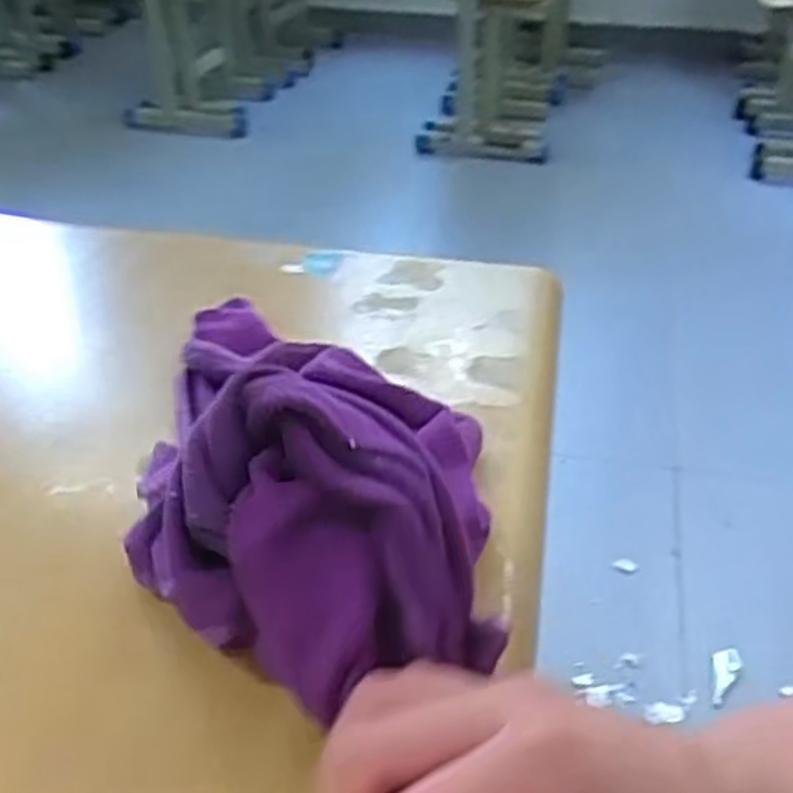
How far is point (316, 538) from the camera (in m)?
0.302
